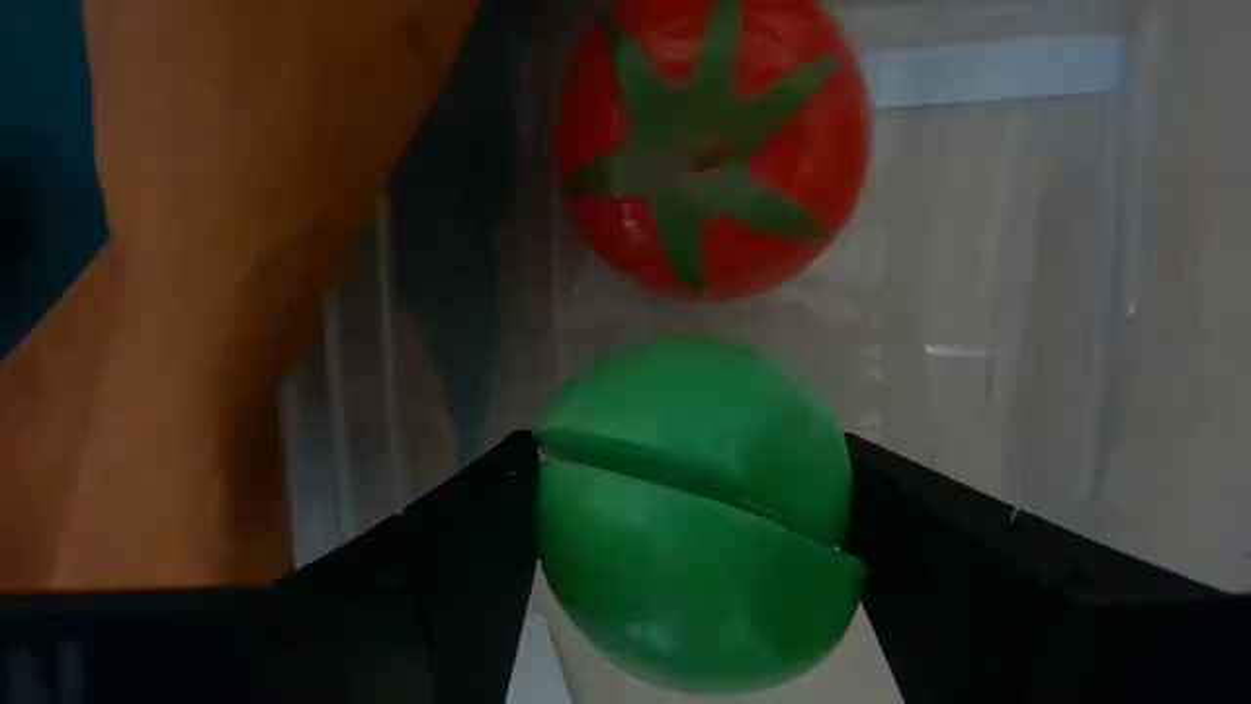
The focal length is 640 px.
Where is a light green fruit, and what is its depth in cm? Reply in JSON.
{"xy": [696, 513], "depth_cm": 7.8}
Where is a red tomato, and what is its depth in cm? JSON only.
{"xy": [712, 143], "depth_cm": 9.5}
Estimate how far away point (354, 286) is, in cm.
8.3
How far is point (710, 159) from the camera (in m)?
0.095
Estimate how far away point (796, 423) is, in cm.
8.6
